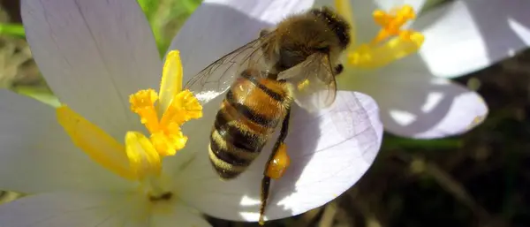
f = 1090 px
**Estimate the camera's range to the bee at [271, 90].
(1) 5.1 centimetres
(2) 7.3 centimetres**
2

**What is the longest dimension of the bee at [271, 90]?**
1.3 centimetres.

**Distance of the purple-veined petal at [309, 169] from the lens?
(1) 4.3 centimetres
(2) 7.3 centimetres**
2

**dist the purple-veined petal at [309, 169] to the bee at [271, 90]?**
0.6 centimetres.

